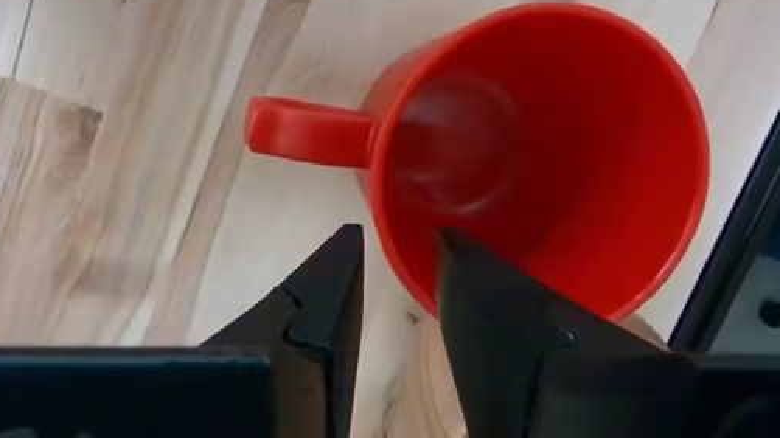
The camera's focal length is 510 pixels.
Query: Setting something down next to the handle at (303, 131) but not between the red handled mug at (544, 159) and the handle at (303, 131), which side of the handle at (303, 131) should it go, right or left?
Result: left
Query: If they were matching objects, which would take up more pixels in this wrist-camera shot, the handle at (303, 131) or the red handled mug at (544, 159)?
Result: the handle
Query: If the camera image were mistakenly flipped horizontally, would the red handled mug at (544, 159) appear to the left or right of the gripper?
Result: left
